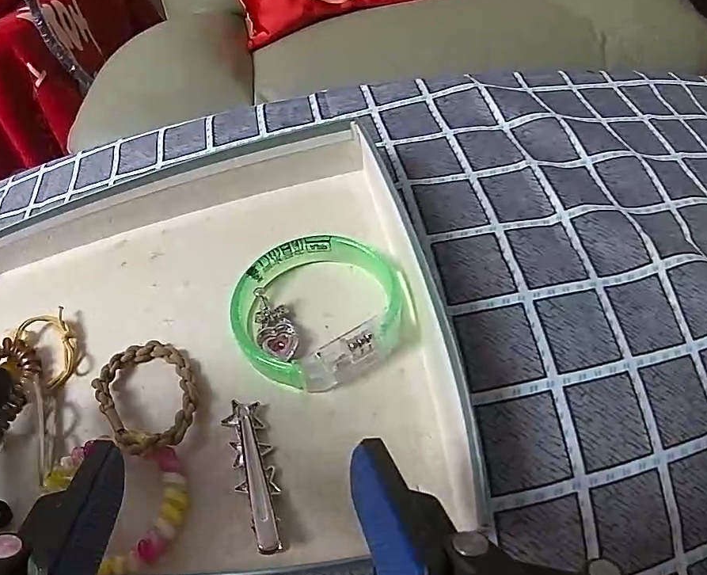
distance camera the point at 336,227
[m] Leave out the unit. 0.254
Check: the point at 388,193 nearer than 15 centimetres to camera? nope
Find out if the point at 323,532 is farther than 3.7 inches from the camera yep
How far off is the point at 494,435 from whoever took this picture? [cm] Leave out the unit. 17.9
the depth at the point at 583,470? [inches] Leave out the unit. 6.5
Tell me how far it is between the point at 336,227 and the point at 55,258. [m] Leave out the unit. 0.183
